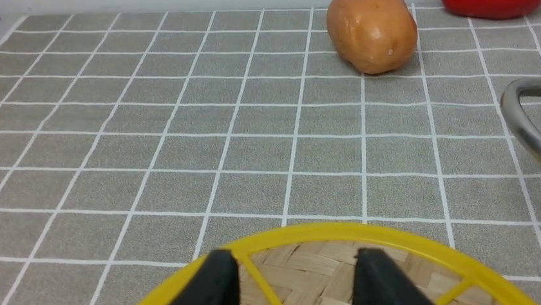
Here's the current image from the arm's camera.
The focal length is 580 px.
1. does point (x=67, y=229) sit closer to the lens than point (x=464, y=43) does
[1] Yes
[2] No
1
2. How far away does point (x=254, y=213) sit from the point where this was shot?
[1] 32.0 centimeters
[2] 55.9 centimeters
1
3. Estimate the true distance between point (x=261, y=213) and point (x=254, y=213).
0.4 centimeters
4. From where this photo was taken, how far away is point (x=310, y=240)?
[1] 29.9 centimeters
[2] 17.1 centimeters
1
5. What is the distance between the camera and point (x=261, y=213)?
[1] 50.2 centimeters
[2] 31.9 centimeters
2
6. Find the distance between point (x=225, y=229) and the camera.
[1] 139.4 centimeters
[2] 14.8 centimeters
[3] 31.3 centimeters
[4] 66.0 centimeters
3
